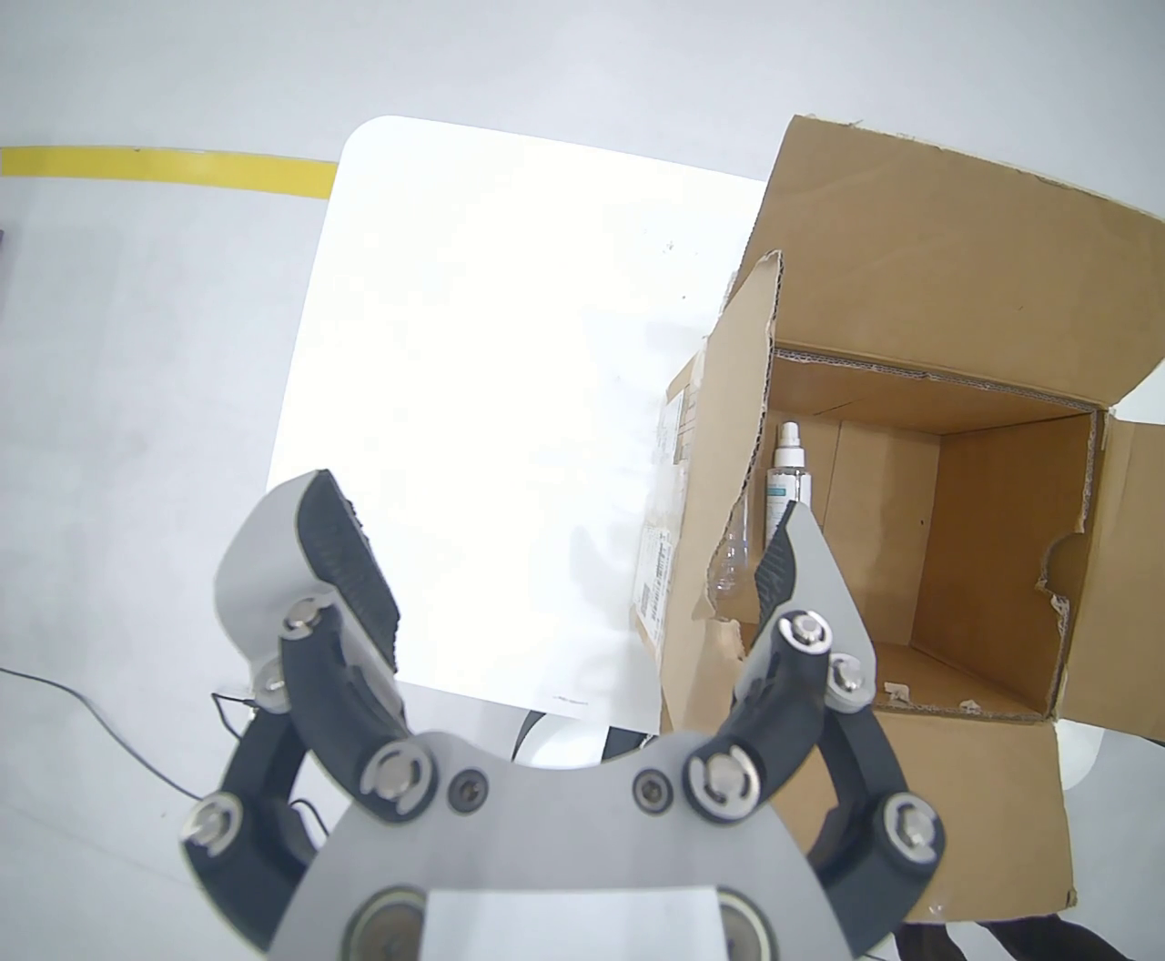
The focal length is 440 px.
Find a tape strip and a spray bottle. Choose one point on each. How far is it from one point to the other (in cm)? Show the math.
Tape strip: at (200, 168), depth ≈ 107.6 cm
Spray bottle: at (786, 481), depth ≈ 40.8 cm
Gap across the image ≈ 146.3 cm
Depth gap = 107.6 - 40.8 = 66.8 cm
Distance = √(gap across the image² + depth gap²) = √(146.3² + 66.8²) = 160.8 cm
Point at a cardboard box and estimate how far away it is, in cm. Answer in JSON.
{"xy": [957, 335], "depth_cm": 26.5}
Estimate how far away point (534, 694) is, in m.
0.449
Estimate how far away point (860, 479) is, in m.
0.441
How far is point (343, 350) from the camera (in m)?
0.450
